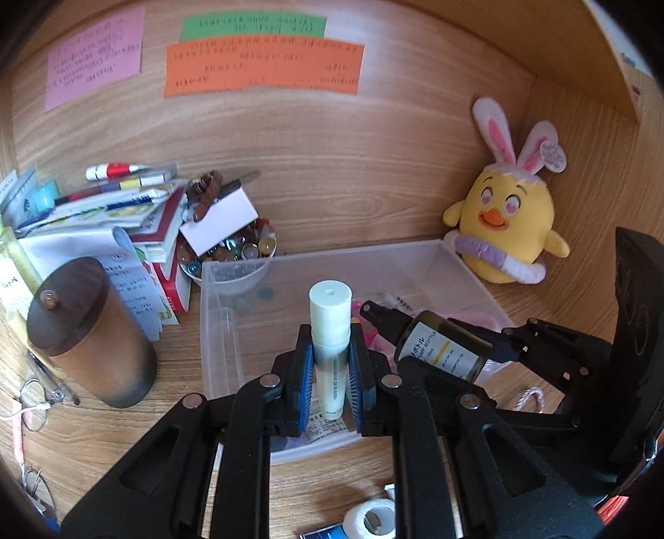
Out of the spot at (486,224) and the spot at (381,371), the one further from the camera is the spot at (486,224).
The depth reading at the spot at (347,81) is 225 mm.
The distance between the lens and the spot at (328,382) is 117 mm.
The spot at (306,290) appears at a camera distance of 261 mm.
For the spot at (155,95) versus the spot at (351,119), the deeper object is the spot at (351,119).
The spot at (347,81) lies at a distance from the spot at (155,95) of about 208 mm.
